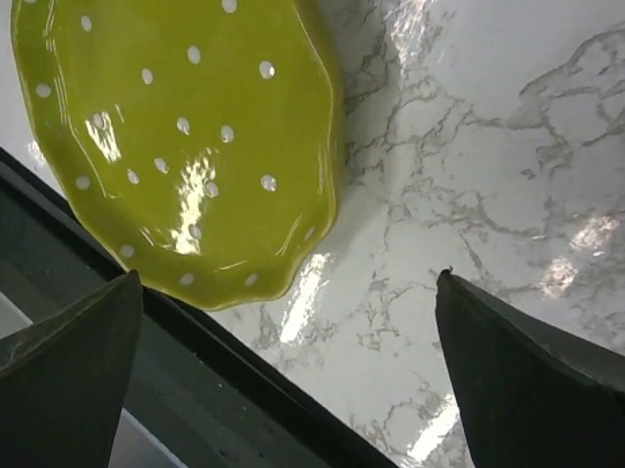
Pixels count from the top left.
Give me the depth of the spot at (37, 441). Use inches. No need to be exact. -> Approximately 3 in.
Report the depth value at the spot at (535, 323). Use inches. No need to be exact. -> Approximately 4 in.
Distance of the spot at (18, 242) from the lens? Use inches. No need to be exact. -> Approximately 16 in.
distance camera the spot at (244, 267)
Use inches. No need to be exact. -> Approximately 10 in.
How far from the spot at (535, 323) is the spot at (244, 267)? Use inches. No need to be exact. -> Approximately 6 in.
Does the spot at (319, 202) fall at a range of less than 4 in from the camera? Answer yes or no. -> No.
